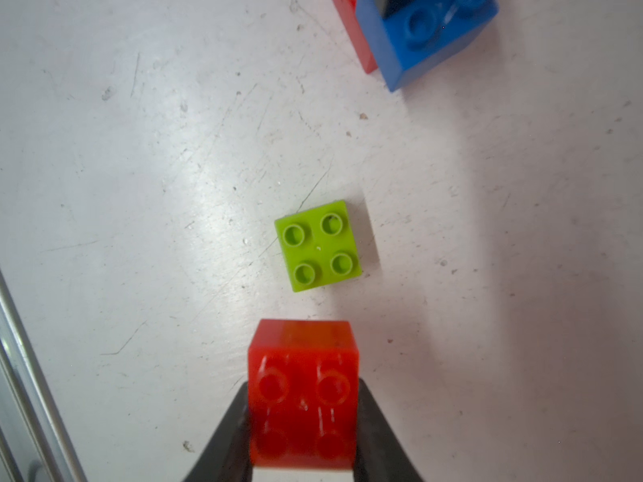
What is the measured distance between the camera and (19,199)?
144 mm

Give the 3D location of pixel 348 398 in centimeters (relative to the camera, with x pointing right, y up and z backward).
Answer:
(0.8, -4.3, -8.0)

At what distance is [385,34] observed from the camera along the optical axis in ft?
0.30

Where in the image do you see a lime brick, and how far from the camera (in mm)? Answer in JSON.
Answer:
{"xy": [317, 246], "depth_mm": 127}

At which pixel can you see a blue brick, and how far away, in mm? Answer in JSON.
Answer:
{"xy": [425, 37], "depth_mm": 86}

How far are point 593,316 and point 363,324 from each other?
0.11 m

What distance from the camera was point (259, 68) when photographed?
128 mm

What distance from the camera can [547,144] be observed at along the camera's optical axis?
12.7 centimetres

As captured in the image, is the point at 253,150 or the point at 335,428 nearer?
the point at 335,428

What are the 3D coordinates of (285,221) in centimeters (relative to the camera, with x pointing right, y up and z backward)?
(-1.7, 0.9, -12.5)

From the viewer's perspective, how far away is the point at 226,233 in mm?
140

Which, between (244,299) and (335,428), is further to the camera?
(244,299)

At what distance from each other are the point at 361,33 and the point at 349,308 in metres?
0.11

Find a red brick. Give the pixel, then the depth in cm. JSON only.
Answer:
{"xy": [303, 363], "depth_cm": 8.0}

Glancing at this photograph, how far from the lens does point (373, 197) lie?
0.13 metres

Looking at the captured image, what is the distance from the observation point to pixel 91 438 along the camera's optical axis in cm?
16.3

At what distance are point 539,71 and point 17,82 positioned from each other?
0.848 ft

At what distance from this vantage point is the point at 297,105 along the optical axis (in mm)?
130

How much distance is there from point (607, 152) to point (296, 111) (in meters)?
0.14
